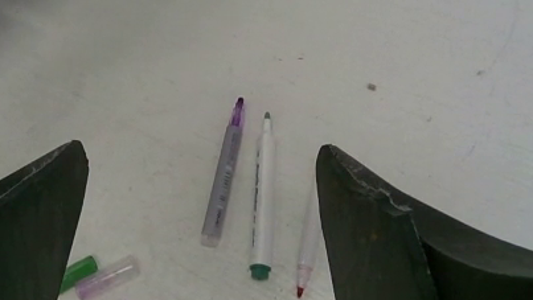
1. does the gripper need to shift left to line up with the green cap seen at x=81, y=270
yes
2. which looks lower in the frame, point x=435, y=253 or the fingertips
point x=435, y=253
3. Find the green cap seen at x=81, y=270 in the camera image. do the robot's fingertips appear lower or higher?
higher
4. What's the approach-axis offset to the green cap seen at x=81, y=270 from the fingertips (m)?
0.04 m
